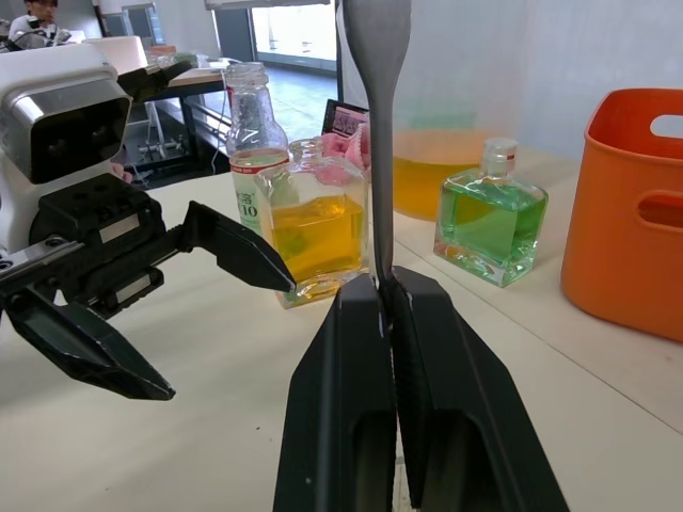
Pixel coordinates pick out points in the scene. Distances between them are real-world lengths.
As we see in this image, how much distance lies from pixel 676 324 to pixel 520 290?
12.1 cm

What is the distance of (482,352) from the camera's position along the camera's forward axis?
6.8 cm

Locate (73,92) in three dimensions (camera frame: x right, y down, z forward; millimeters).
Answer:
(-98, -58, 154)

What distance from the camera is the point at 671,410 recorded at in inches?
10.85

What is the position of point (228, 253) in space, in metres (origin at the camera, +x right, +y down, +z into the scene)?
(-0.058, 0.002, 0.223)

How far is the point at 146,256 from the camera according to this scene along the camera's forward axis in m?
0.211

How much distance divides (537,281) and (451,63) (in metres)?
0.249

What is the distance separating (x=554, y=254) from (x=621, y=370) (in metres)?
0.173

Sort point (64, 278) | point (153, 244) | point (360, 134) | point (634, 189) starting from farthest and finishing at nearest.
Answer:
point (360, 134), point (634, 189), point (153, 244), point (64, 278)

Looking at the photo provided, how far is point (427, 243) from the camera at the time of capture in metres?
0.487

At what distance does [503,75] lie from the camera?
0.453 meters

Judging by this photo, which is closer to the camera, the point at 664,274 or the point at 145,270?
the point at 145,270

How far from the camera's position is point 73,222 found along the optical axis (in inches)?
6.89

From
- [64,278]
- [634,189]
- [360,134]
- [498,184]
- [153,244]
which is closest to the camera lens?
[64,278]

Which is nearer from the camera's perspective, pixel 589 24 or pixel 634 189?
pixel 634 189

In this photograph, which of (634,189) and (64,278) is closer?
(64,278)

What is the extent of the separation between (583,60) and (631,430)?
722mm

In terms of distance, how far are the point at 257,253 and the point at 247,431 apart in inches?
5.23

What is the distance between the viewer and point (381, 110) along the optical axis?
0.088m

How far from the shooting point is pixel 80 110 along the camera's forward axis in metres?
0.154

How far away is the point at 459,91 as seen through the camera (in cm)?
46.2

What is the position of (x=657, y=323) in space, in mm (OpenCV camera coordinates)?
(255, 60, 326)
